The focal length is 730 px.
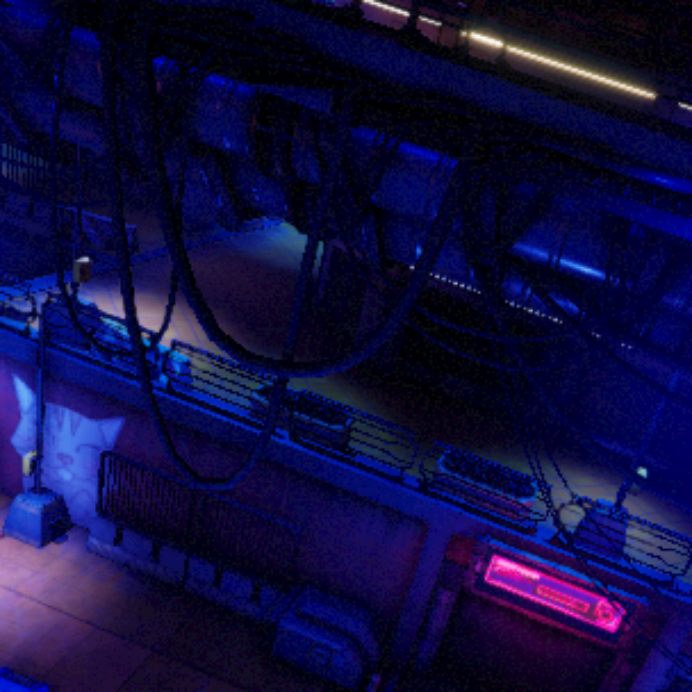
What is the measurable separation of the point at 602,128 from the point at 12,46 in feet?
18.9

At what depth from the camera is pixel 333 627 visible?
1565 centimetres

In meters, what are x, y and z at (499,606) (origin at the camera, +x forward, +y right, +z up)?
(15.97, 3.58, -6.08)

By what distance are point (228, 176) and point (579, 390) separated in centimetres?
1312

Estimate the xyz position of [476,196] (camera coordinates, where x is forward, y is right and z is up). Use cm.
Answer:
(722, 133, 142)

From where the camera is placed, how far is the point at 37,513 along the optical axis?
18.2 meters

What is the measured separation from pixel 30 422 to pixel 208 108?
12989mm

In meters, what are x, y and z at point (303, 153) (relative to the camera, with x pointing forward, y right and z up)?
(7.82, -0.34, 1.88)

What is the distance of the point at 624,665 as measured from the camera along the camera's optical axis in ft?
47.6

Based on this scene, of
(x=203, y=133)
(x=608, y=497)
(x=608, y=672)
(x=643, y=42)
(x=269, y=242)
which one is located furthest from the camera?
(x=269, y=242)

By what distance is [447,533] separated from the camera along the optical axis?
14929 millimetres

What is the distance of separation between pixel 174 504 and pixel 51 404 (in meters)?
3.62

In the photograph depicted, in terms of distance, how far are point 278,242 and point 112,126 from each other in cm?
2615

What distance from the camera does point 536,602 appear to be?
1445 cm

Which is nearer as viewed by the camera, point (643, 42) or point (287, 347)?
point (287, 347)

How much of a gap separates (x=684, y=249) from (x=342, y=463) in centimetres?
1047

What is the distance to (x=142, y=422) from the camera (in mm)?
17511

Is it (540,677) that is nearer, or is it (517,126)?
(517,126)

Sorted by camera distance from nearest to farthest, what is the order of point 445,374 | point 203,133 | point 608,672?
1. point 203,133
2. point 608,672
3. point 445,374

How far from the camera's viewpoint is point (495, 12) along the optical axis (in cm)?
1768

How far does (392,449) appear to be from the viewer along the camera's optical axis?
17.2 metres

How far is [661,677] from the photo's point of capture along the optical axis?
13897 millimetres

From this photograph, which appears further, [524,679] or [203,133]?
[524,679]
